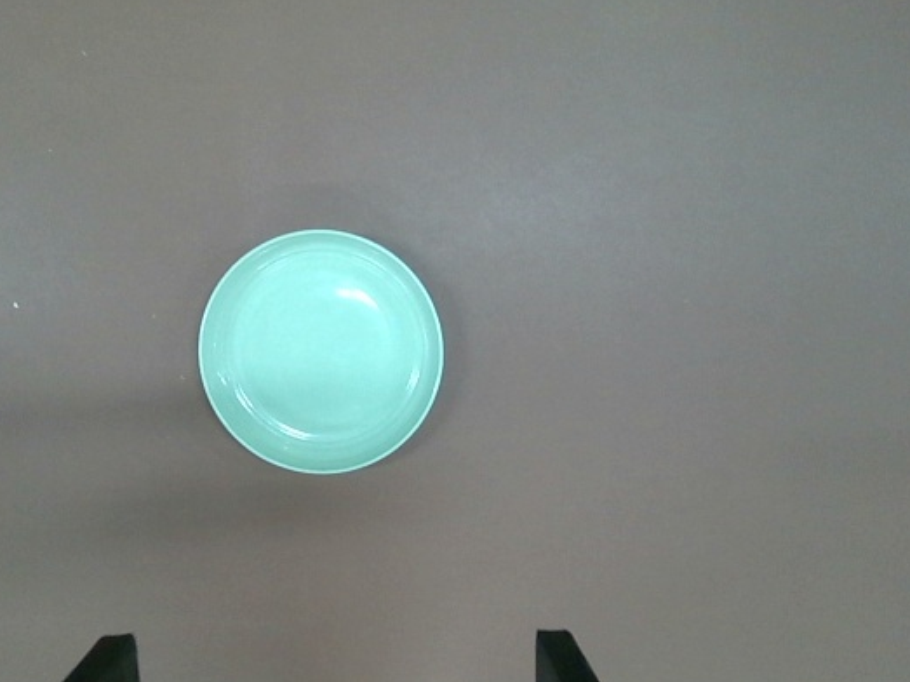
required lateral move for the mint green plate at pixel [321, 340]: Left.
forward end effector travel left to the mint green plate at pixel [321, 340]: 41 centimetres.
